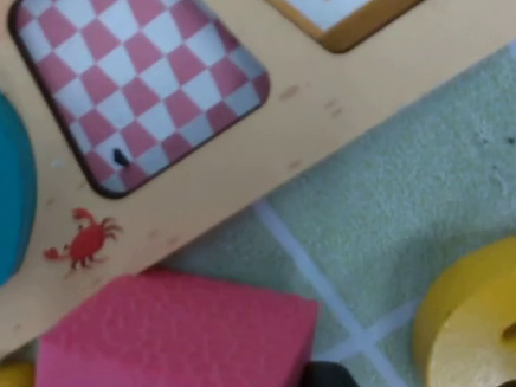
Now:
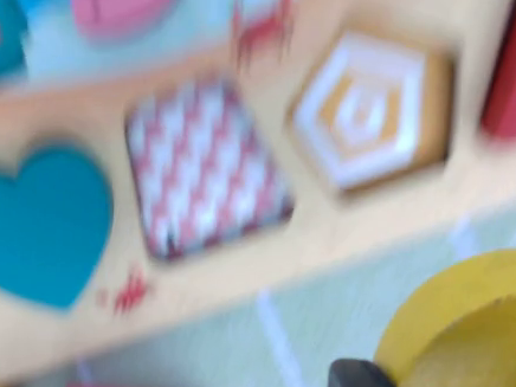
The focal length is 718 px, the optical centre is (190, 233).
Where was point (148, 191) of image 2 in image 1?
[70, 106]
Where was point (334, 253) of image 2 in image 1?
[342, 127]
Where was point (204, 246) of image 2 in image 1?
[167, 157]
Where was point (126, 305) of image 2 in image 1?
[84, 258]
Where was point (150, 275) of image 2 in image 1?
[105, 211]
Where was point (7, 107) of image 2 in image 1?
out of view
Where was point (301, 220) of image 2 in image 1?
[283, 92]
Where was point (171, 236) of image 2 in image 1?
[118, 156]
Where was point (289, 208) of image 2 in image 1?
[265, 80]
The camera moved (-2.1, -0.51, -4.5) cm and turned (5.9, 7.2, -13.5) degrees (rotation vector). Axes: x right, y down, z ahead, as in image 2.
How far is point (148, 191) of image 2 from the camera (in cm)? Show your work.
Match in image 1: (70, 106)
Lens distortion: small
With the camera's turn undone = (70, 106) rotated by (-5.9, -7.2, 13.5) degrees = (3, 143)
Parallax in x = 3 - 148 = -145 px
Pixels from centre = 3 - 190 = -187 px
Depth = (focal length × move right - pixels from centre × move ahead) / parallax = (718 × (-2.1) - (-187) × (-4.5)) / (-145) = (-1507.8 - 841.5) / (-145) = -2349.3 / (-145) = 16.2 cm
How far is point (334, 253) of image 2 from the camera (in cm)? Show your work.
Match in image 1: (342, 127)
Lens distortion: small
With the camera's turn undone = (342, 127) rotated by (-5.9, -7.2, 13.5) degrees = (261, 229)
Parallax in x = 261 - 334 = -73 px
Pixels from centre = 261 - 190 = 71 px
Depth = (focal length × move right - pixels from centre × move ahead) / parallax = (718 × (-2.1) - 71 × (-4.5)) / (-73) = (-1507.8 - (-319.5)) / (-73) = -1188.3 / (-73) = 16.3 cm
